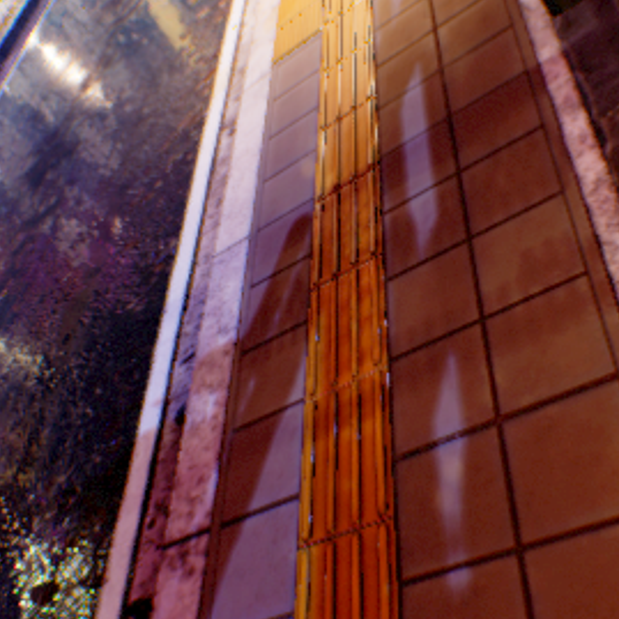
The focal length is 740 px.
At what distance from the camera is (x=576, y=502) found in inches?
64.4

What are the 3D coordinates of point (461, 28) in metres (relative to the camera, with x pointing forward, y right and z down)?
(3.12, 0.67, -1.22)

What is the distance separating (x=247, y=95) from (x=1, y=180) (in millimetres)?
4639

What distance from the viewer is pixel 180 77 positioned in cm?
601

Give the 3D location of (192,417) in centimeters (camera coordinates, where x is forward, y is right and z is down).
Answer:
(284, -43, 41)

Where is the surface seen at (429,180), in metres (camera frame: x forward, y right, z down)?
(2.67, 0.45, -0.48)

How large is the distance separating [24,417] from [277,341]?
7.34 ft

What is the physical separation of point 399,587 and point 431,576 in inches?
3.7

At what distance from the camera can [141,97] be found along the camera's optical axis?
251 inches

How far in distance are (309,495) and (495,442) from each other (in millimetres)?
612

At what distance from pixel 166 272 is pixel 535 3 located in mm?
2373

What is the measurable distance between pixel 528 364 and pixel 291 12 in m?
3.36

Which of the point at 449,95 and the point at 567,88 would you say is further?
the point at 449,95

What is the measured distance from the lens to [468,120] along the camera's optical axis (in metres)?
2.72

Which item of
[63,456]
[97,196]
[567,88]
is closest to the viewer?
[567,88]

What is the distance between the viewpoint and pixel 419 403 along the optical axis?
2.11 m

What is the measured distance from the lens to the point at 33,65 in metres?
10.6

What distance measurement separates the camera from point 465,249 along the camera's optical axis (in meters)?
2.34

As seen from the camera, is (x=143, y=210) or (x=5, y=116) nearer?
(x=143, y=210)

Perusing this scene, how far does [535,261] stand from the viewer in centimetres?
211

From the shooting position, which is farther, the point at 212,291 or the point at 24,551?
the point at 24,551

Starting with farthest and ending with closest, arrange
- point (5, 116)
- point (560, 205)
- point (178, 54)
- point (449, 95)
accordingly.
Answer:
point (5, 116) > point (178, 54) > point (449, 95) > point (560, 205)

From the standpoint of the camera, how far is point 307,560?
2063mm
